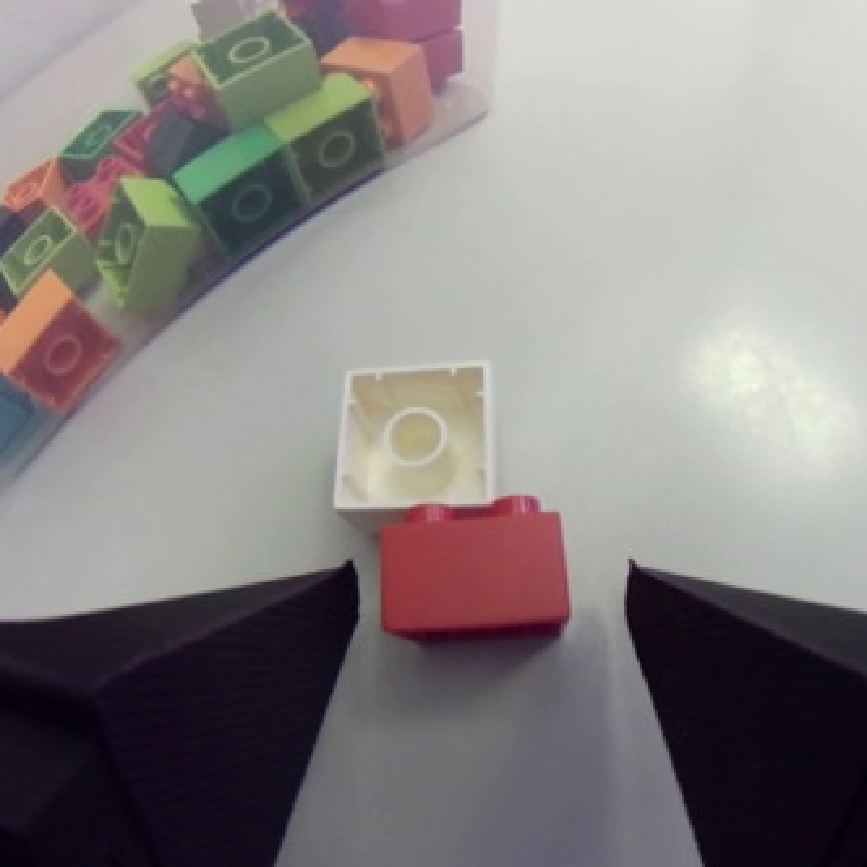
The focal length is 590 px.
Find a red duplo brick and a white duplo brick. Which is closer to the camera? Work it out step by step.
Red duplo brick: pixel (473, 567), depth ≈ 9.9 cm
White duplo brick: pixel (416, 437), depth ≈ 12.0 cm
Compare the depths: 9.9 < 12.0
Answer: red duplo brick
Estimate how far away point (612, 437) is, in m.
0.14
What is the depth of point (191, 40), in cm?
10.3
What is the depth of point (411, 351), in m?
0.15
